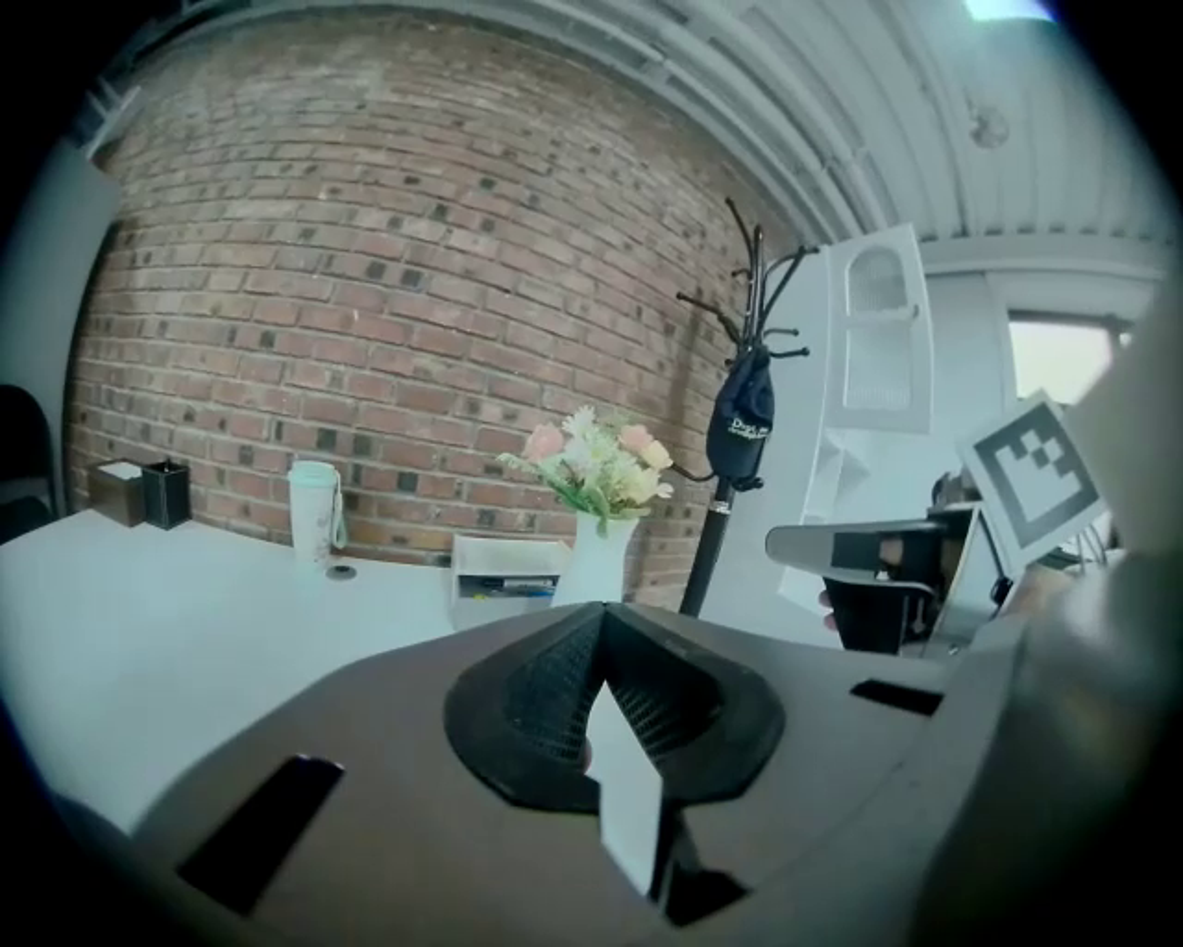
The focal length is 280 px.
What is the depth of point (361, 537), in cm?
48.2
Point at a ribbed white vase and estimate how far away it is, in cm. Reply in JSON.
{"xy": [594, 578], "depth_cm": 33.1}
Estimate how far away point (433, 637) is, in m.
0.345
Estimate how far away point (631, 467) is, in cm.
28.5
